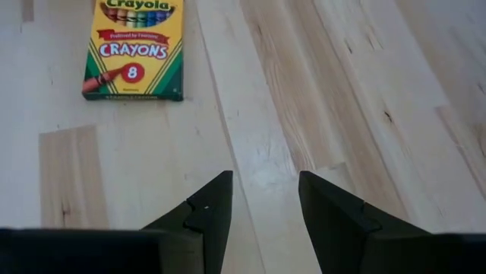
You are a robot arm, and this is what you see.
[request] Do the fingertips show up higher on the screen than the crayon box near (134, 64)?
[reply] no
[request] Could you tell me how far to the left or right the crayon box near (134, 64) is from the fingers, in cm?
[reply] left 9.7
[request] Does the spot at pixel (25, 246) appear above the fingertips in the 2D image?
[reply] no
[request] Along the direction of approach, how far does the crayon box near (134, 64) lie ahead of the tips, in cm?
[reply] 10.5
